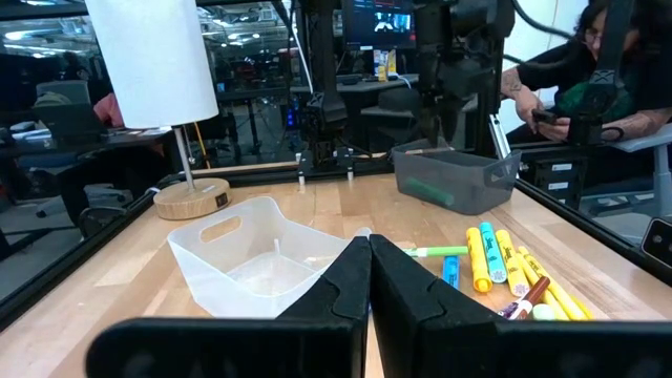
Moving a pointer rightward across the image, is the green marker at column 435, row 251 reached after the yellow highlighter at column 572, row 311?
no
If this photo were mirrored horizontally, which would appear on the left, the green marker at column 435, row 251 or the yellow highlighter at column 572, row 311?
the yellow highlighter
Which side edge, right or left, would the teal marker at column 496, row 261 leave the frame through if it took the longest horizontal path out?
left
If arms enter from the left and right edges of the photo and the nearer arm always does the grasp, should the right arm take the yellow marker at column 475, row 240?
yes
